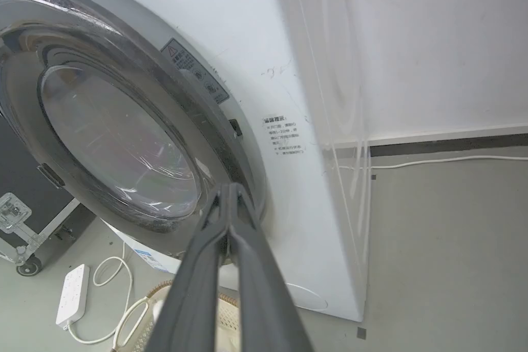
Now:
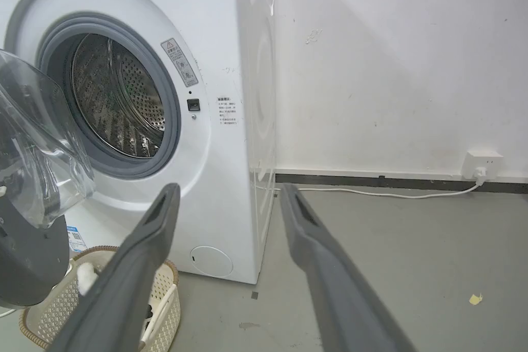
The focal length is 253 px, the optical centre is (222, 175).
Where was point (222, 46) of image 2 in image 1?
[252, 33]
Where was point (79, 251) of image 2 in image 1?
[159, 270]
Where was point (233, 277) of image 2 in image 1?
[329, 312]
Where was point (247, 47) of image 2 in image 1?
[302, 13]
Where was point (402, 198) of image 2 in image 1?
out of view
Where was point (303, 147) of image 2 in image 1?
[408, 107]
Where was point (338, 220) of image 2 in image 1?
[477, 208]
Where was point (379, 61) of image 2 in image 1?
out of view
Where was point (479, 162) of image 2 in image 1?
out of view
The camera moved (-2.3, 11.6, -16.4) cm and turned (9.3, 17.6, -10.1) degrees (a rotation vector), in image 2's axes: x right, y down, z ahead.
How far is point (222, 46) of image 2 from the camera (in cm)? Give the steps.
Same point in image 1: (252, 33)
Lens distortion: small
Corrected for the turn = (252, 33) rotated by (-9.3, -17.6, 10.1) degrees = (194, 83)
Shift in y = 83 − 46 = 37 px
Pixels from centre = 83 − 175 = -92 px
Depth = (focal length × move down − pixels from centre × move ahead) / shift = (253 × 11.6 − (-92) × (-16.4)) / 37 = (2934.8 − 1508.8) / 37 = 1426 / 37 = 38.5 cm
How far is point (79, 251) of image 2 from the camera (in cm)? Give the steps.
Same point in image 1: (159, 270)
Lens distortion: small
Corrected for the turn = (159, 270) rotated by (-9.3, -17.6, 10.1) degrees = (31, 317)
Shift in y = 317 − 251 = 66 px
Pixels from centre = 317 − 175 = 142 px
Depth = (focal length × move down − pixels from centre × move ahead) / shift = (253 × 11.6 − 142 × (-16.4)) / 66 = (2934.8 − (-2328.8)) / 66 = 5263.6 / 66 = 79.8 cm
